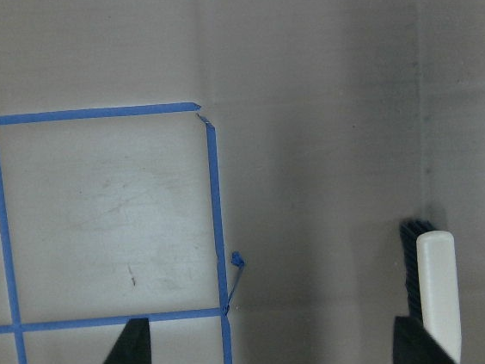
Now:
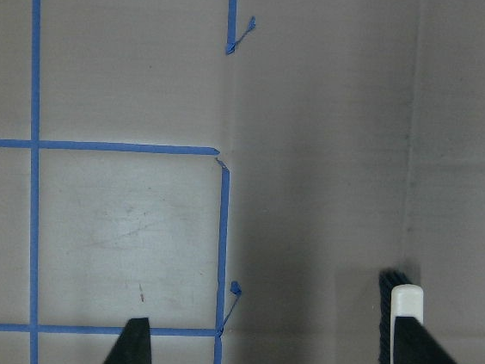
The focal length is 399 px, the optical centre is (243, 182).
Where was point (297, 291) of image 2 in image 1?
[308, 255]
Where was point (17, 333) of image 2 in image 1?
[0, 335]
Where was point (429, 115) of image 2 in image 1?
[438, 36]
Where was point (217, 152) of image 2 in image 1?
[198, 107]
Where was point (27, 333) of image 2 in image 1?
[11, 334]
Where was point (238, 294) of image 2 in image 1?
[241, 266]
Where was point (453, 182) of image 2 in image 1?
[473, 111]
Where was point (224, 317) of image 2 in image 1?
[229, 294]
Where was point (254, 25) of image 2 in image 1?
out of view
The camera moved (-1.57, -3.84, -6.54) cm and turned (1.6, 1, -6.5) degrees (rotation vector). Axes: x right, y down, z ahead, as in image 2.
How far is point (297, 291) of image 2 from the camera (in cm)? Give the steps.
Same point in image 1: (308, 255)
Lens distortion: small
With the camera's turn undone = (308, 255) rotated by (-1.6, -1, 6.5) degrees = (292, 273)
Disparity in y = 273 - 291 = -18 px
Pixels from centre = 273 - 182 = 91 px
Depth = (focal length * move down - pixels from centre * move ahead) / disparity = (399 * (-3.84) - 91 * (-6.54)) / (-18) = (-1532.16 - (-595.14)) / (-18) = -937.02 / (-18) = 52.1 cm
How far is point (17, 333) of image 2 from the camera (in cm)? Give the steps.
Same point in image 1: (0, 335)
Lens distortion: small
With the camera's turn undone = (0, 335) rotated by (-1.6, -1, 6.5) degrees = (-29, 320)
Disparity in x = -29 - 17 = -46 px
Pixels from centre = -29 - 243 = -272 px
Depth = (focal length * move right - pixels from centre * move ahead) / disparity = (399 * (-1.57) - (-272) * (-6.54)) / (-46) = (-626.43 - 1778.88) / (-46) = -2405.31 / (-46) = 52.3 cm
